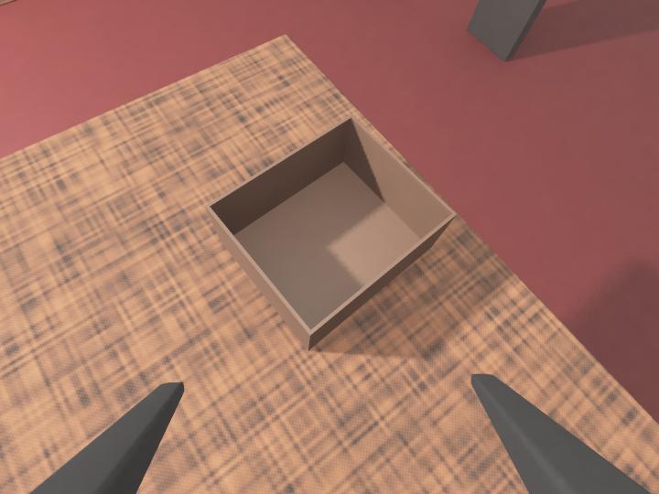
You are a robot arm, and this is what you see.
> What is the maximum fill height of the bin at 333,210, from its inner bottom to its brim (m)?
0.046
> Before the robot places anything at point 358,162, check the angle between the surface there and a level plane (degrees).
90
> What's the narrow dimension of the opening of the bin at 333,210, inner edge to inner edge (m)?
0.087
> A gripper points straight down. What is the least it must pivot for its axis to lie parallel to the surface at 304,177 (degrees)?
0
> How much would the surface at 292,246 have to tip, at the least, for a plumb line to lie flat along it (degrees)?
90
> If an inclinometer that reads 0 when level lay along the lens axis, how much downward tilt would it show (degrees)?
66
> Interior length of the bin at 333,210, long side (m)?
0.103
